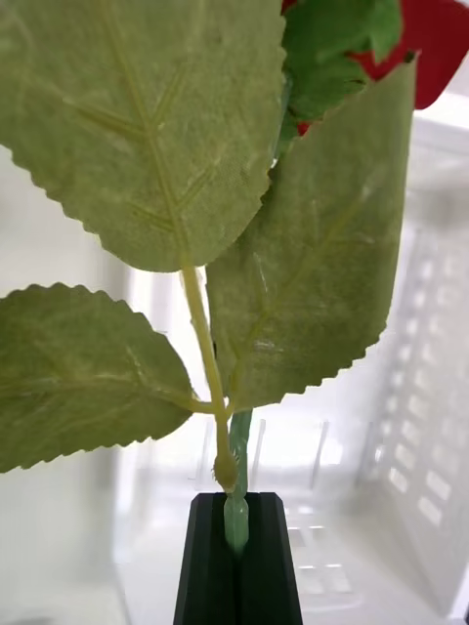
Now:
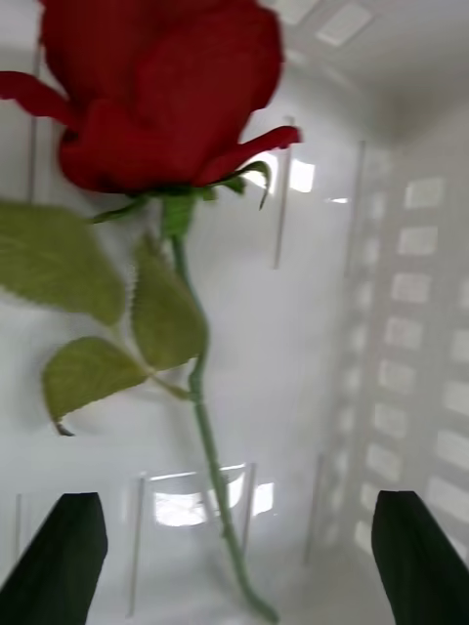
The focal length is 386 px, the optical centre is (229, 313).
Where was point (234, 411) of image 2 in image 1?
[319, 390]
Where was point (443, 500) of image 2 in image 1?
[442, 458]
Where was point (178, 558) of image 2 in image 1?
[279, 465]
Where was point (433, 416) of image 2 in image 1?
[443, 408]
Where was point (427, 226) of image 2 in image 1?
[455, 289]
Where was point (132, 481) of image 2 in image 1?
[260, 420]
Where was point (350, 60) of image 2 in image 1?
[411, 186]
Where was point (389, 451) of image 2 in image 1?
[416, 426]
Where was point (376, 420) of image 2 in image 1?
[410, 406]
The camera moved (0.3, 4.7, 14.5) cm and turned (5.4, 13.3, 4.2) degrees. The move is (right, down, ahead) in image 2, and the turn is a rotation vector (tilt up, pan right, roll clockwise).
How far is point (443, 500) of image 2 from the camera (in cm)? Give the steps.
In image 1: (442, 458)
Lens distortion: small
With the camera's turn undone = (442, 458) rotated by (-5.4, -13.3, -4.2) degrees = (352, 473)
Disparity in x = 352 − 443 = -91 px
Pixels from centre = 352 − 229 = 123 px
Depth = (focal length × move right − pixels from centre × move ahead) ÷ disparity = (386 × 0.3 − 123 × 14.5) ÷ (-91) = (115.8 − 1783.5) ÷ (-91) = -1667.7 ÷ (-91) = 18.3 cm
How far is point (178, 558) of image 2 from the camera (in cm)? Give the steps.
In image 1: (279, 465)
Lens distortion: small
With the camera's turn undone = (279, 465) rotated by (-5.4, -13.3, -4.2) degrees = (202, 507)
Disparity in y = 507 − 558 = -51 px
Pixels from centre = 507 − 313 = 194 px
Depth = (focal length × move down − pixels from centre × move ahead) ÷ disparity = (386 × 4.7 − 194 × 14.5) ÷ (-51) = (1814.2 − 2813) ÷ (-51) = -998.8 ÷ (-51) = 19.6 cm
